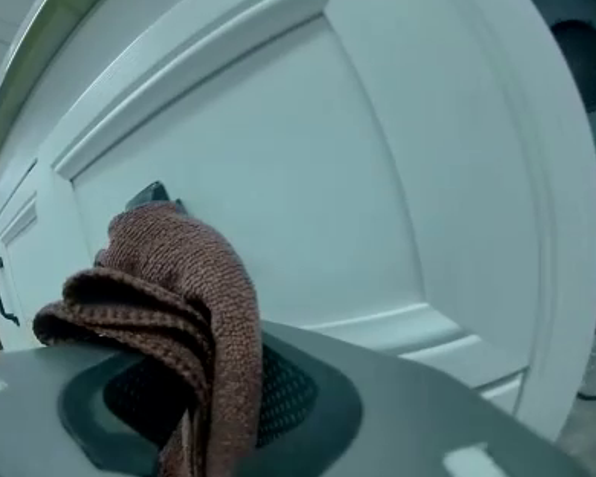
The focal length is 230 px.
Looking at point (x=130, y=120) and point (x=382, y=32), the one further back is point (x=130, y=120).
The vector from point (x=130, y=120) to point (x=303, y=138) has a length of 3.9 inches.
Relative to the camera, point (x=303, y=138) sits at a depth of 3.5 inches.
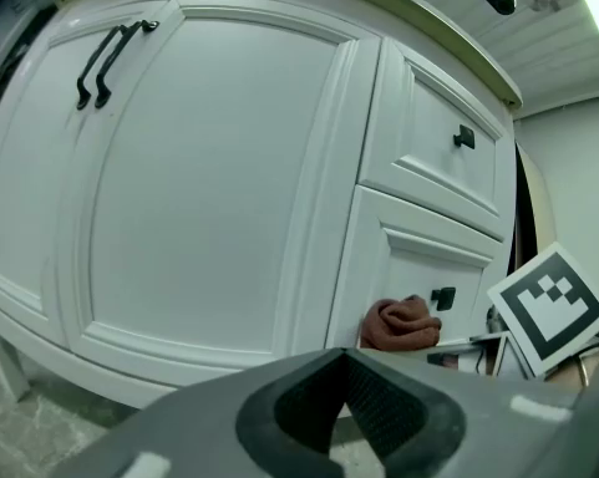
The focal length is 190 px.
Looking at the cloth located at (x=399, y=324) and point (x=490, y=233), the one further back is point (x=490, y=233).
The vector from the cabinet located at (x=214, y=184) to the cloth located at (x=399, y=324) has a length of 7.9 inches.
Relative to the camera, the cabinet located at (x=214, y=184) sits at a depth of 6.1 inches.
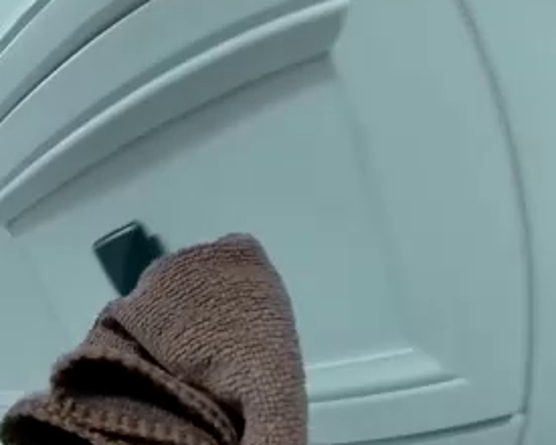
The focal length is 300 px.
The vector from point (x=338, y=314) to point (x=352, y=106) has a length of 3.1 inches.
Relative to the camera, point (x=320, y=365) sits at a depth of 5.0 inches.
